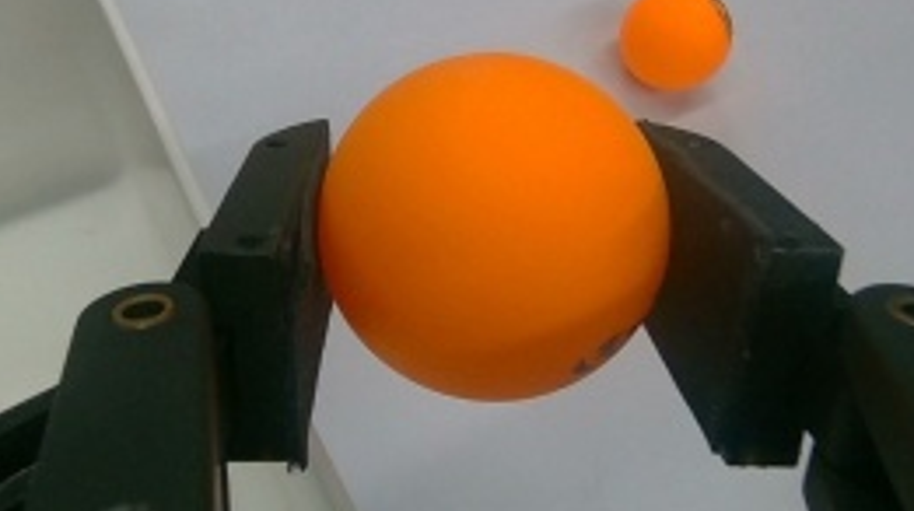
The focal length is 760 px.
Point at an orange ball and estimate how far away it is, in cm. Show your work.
Pixel: (677, 22)
Edge pixels: (621, 36), (730, 36)
Apparent size = 730 - 621 = 109 px
Actual size ≈ 3.8 cm
Distance = focal length · actual size / apparent size = 760 · 3.8 / 109 = 26.5 cm
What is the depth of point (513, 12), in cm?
30.6
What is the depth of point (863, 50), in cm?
32.4
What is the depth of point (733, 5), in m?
0.325
